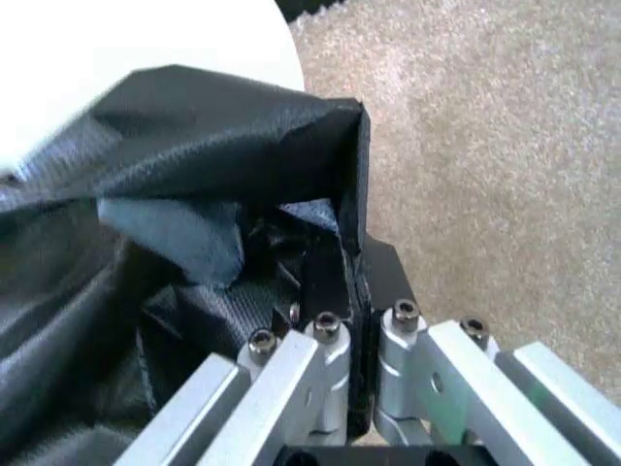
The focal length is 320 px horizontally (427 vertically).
Operator: how far away is the spot at (556, 300) from the camera in this shot
Measure in mm. Roughly is fine.
Robot: 334
Operator: What's the z-distance of the spot at (242, 311) from the camera? Measure in mm. Roughly is fine.
Robot: 120
Operator: the depth at the spot at (544, 149)? Measure in mm. Roughly is fine.
Robot: 379
Operator: Quick sanity check: the spot at (405, 50) more than 300 mm out from the camera? Return a boolean.
Robot: True
Operator: Work out how far the spot at (530, 74) is from the camera's viewpoint. Measure in mm. Roughly is fine.
Robot: 409
